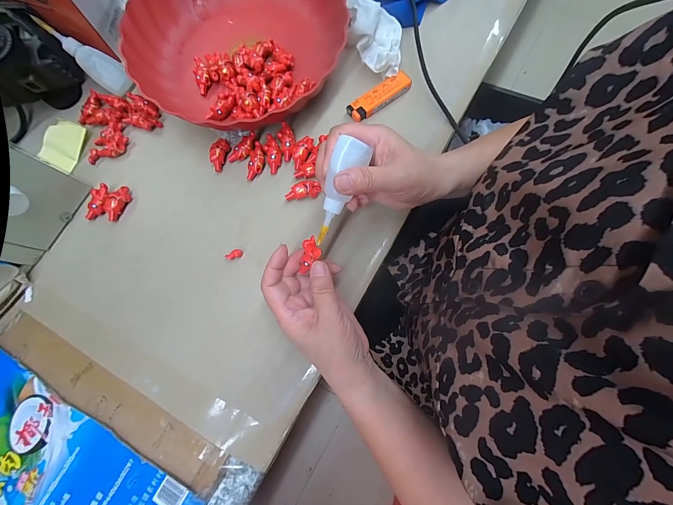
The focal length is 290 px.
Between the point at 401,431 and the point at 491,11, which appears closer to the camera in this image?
the point at 401,431

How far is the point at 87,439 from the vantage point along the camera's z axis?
11.09 inches

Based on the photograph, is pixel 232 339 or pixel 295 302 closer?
pixel 295 302

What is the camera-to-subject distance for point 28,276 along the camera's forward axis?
32.0cm

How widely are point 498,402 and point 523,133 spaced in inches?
8.39

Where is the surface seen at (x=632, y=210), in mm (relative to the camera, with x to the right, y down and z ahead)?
(143, -20, 140)

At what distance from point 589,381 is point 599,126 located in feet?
0.561

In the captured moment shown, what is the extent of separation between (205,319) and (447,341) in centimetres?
23.4

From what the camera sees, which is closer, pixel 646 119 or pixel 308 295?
pixel 646 119

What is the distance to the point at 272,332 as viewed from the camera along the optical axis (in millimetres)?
290

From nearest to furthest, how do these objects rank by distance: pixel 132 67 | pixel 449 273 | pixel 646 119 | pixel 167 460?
pixel 646 119, pixel 449 273, pixel 167 460, pixel 132 67

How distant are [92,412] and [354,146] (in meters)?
0.358

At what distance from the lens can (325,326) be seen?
239mm

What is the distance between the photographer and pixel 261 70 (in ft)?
1.093

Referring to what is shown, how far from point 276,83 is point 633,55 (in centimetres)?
31.1

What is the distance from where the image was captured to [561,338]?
157 mm

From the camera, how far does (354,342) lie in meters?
0.249

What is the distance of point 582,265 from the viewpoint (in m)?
0.154

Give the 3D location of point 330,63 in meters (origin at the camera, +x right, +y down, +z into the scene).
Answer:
(-0.008, -0.229, 0.352)

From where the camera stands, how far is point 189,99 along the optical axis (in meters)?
0.351

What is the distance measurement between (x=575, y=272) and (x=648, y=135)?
87 mm

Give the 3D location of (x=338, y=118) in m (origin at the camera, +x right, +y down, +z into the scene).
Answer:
(0.002, -0.161, 0.347)

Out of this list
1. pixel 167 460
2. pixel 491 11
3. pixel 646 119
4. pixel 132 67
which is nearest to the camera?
pixel 646 119
